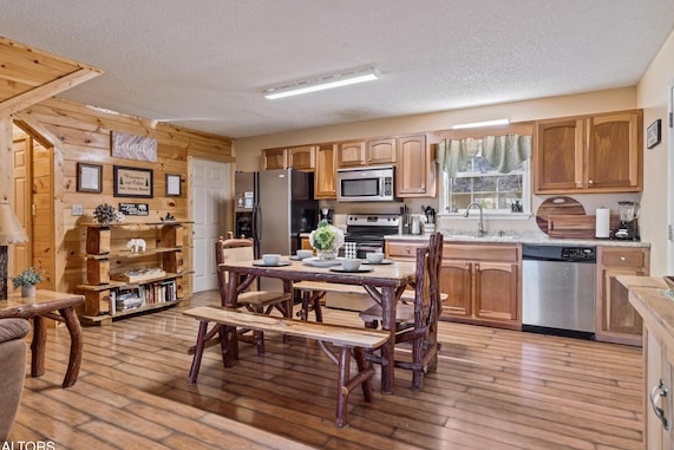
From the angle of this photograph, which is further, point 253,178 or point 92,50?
point 253,178

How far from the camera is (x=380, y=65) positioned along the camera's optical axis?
3397 mm

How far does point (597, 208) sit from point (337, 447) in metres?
3.65

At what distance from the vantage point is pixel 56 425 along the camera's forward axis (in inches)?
86.9

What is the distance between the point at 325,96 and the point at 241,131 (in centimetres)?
219

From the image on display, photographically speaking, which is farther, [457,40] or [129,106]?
[129,106]

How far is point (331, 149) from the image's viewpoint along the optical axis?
549cm

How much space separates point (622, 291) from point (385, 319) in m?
2.39

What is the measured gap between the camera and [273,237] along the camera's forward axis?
550 cm

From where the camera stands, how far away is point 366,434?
2.17 metres

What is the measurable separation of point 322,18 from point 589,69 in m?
2.43

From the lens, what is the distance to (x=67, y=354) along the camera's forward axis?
11.0 feet

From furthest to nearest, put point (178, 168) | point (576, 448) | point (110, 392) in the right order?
1. point (178, 168)
2. point (110, 392)
3. point (576, 448)

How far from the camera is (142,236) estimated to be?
511 centimetres

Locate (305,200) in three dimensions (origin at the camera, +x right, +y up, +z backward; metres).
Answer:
(-0.44, 0.34, -5.63)

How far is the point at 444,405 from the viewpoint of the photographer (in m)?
2.51

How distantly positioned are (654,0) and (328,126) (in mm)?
3855

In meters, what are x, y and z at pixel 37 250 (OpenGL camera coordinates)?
(-3.29, -0.28, -4.41)

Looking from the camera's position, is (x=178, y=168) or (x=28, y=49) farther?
(x=178, y=168)

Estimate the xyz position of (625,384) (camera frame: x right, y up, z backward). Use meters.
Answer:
(1.94, -1.08, -2.84)

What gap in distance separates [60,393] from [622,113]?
16.8ft

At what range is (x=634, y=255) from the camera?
3622 mm

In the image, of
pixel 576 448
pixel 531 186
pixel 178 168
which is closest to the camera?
pixel 576 448
